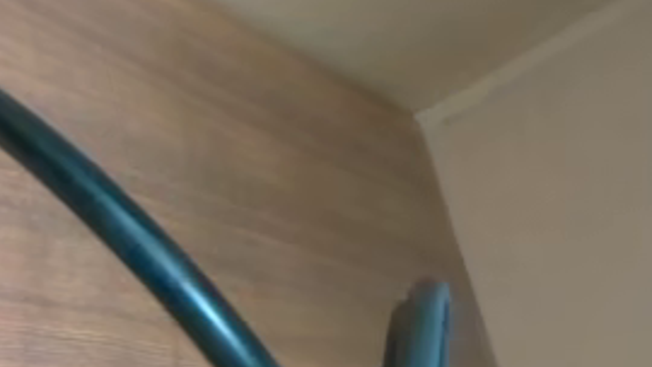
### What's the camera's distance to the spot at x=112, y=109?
I'd estimate 61.3 centimetres.

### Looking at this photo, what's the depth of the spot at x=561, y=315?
It's roughly 88.8 centimetres from the lens.

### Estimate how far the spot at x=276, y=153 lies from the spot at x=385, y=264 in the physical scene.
Close to 17.0 centimetres.

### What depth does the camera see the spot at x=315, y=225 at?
Estimated at 75.7 centimetres.

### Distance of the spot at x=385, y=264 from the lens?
Roughly 82.5 centimetres from the viewpoint.

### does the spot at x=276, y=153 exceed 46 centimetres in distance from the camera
yes

